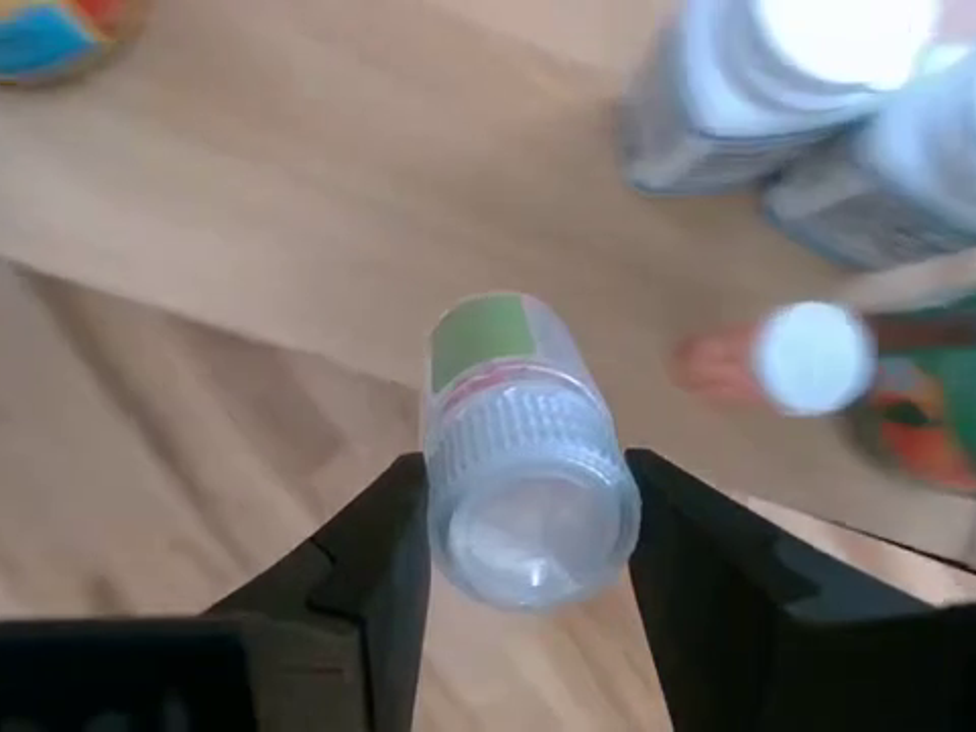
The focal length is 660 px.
The span of the cap at (814, 346) from edge to edge is 1.2 in.
In this image, the depth of the cap at (814, 346) is roughly 6.1 in.
A straight line from the small white-capped bottle at (950, 179) to the cap at (814, 346) would be 2.0 in long.
